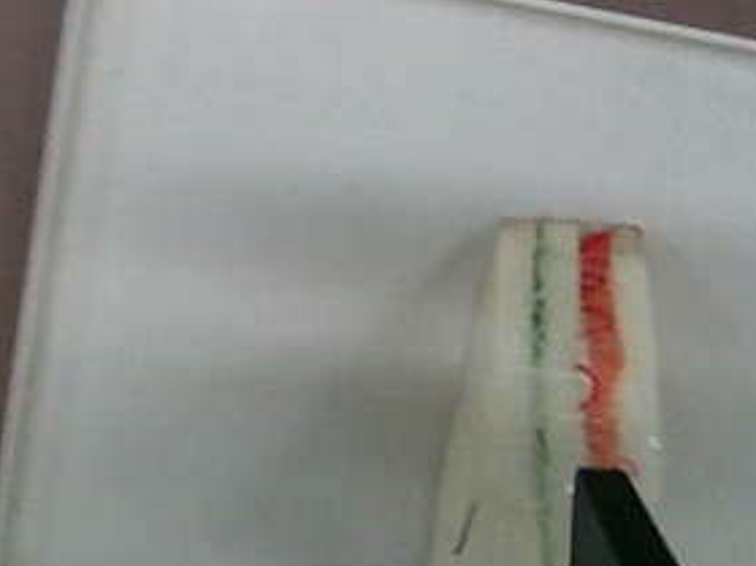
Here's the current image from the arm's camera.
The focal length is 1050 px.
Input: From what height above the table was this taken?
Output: 35.4 centimeters
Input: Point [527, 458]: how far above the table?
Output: 5.7 centimeters
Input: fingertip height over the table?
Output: 19.9 centimeters
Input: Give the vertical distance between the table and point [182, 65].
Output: 0.0 centimeters
